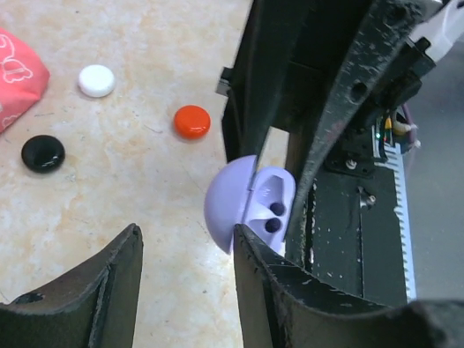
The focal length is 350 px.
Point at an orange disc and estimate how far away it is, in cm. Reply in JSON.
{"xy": [192, 122], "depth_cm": 44.6}
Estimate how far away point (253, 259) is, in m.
0.104
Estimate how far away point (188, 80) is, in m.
0.502
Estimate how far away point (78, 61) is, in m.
0.492
